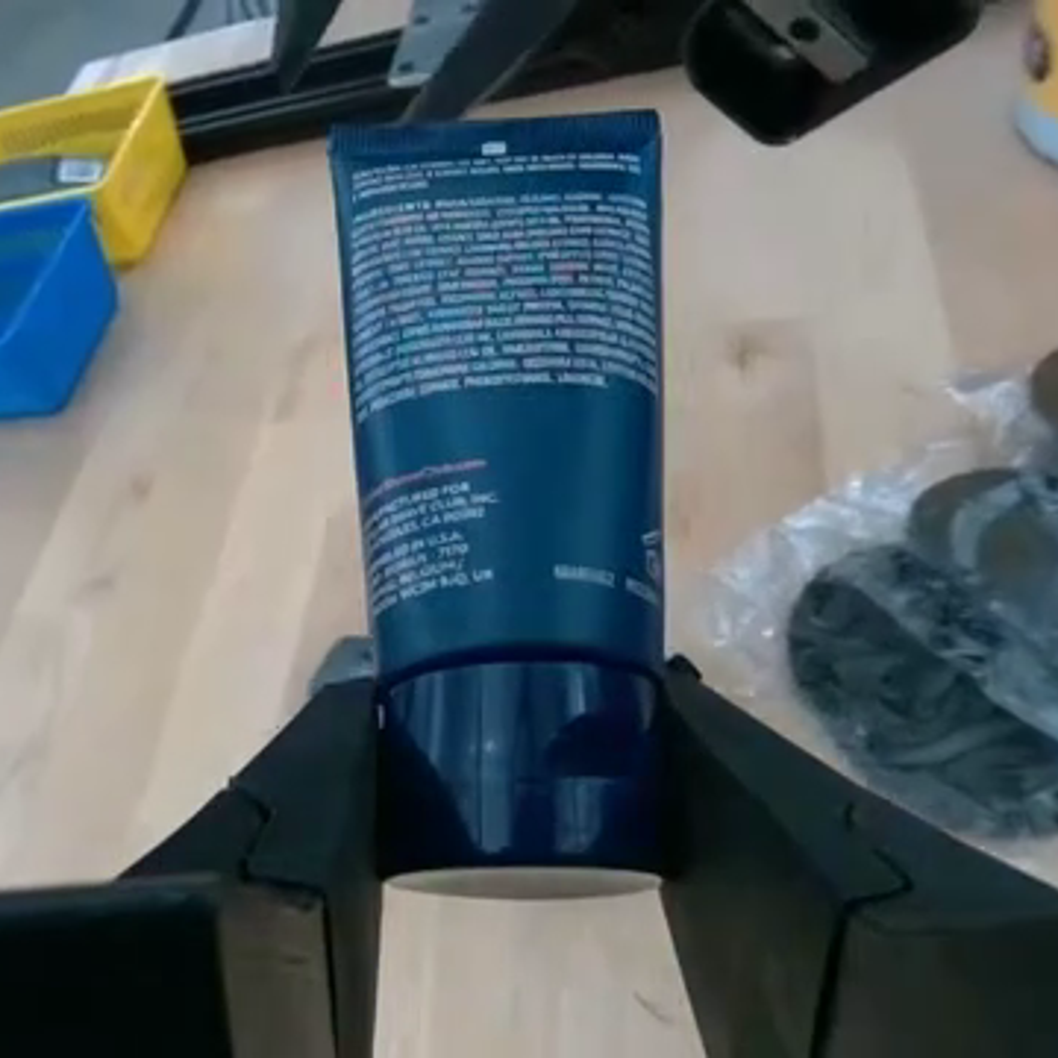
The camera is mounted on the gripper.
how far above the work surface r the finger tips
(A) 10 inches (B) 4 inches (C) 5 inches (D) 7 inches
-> D
